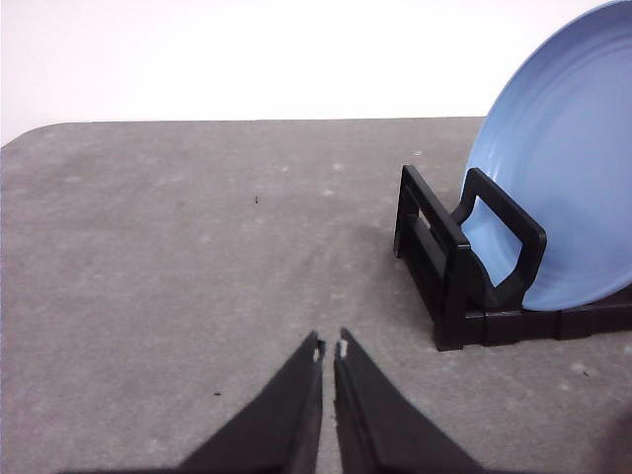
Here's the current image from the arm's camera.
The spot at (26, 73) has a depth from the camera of 66 centimetres.
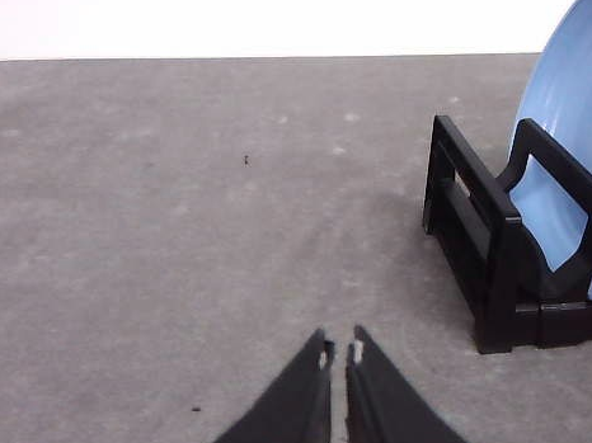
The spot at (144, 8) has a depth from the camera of 69 centimetres.
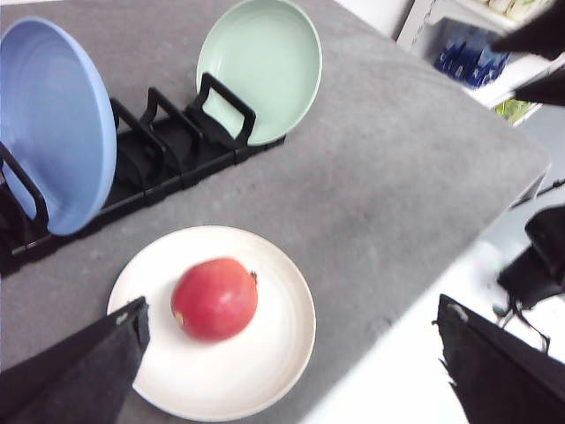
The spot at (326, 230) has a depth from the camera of 54 centimetres.
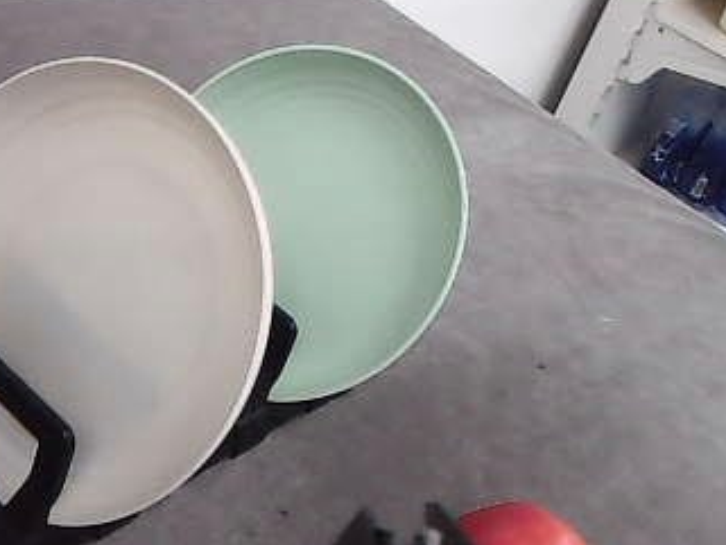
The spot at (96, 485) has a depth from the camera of 45 centimetres.
